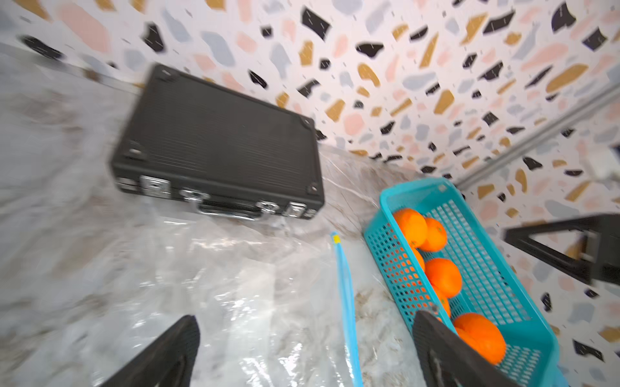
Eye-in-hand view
Which way to the orange at (442, 272) from the tool tip, left or right?
A. right B. left
A.
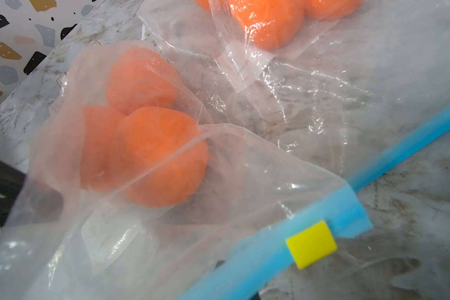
Which way to the orange at (267, 6) from the tool tip, left or right?
A. right B. left
A.
